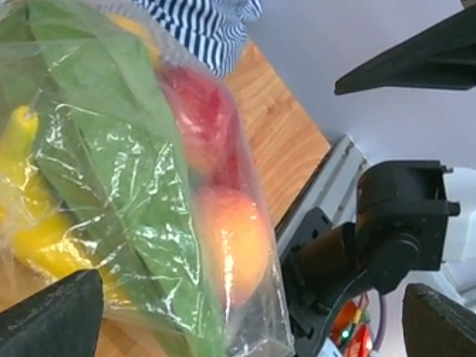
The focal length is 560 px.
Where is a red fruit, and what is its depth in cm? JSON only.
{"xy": [202, 104], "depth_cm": 34.3}
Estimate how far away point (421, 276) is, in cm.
72.2
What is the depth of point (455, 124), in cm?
72.0
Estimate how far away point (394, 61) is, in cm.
23.8
